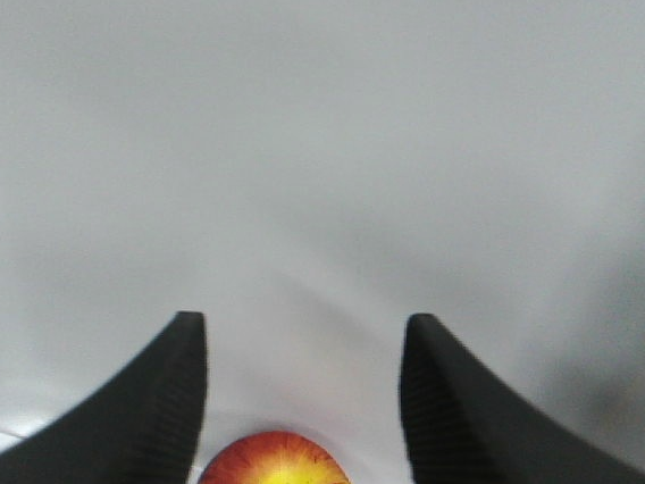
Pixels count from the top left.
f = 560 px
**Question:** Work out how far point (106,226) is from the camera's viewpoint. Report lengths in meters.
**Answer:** 0.224 m

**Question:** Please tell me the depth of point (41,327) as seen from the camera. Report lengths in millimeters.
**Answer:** 232 mm

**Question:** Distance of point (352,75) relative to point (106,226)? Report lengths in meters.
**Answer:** 0.115 m

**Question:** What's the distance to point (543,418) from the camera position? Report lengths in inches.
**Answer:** 3.2 in

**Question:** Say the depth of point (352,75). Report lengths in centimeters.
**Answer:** 18.8 cm

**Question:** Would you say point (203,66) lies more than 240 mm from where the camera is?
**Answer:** no

